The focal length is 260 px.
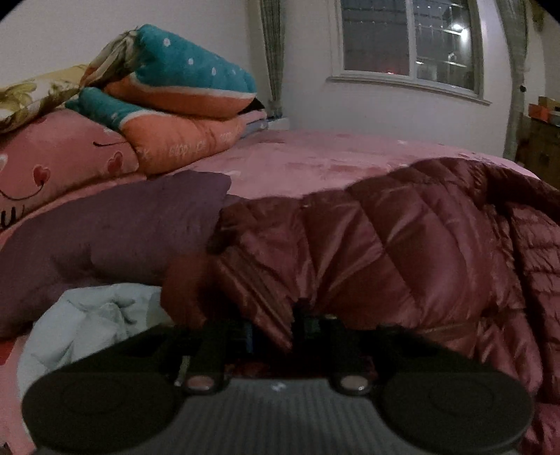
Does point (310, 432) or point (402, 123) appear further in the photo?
point (402, 123)

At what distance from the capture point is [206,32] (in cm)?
142.6

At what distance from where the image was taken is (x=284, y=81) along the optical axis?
2.15m

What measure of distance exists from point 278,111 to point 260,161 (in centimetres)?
176.2

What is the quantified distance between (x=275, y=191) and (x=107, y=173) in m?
0.40

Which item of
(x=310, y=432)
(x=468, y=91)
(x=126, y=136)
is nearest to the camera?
(x=310, y=432)

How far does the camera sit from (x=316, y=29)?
178.3 centimetres

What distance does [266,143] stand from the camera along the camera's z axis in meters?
1.04

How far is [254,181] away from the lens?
2.086ft

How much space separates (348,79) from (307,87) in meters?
0.40

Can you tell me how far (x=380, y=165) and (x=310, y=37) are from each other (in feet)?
6.67

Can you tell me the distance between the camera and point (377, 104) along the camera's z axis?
6.527 ft

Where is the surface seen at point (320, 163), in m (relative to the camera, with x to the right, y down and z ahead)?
(0.123, -0.251, 0.755)

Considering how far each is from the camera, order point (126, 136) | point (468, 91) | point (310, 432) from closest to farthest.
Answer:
point (310, 432)
point (126, 136)
point (468, 91)

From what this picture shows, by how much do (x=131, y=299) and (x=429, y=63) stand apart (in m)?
2.73

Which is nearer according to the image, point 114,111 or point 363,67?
point 114,111

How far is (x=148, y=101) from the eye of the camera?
0.61 m

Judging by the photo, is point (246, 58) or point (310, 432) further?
point (246, 58)

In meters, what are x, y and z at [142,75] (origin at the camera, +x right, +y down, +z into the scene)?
(-0.387, -0.486, 0.542)

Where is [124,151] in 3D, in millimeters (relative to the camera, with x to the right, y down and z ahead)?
(-380, -232, 522)

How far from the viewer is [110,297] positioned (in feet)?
0.68

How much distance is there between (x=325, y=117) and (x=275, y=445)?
2.55 m

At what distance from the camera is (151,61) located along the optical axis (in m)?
0.52
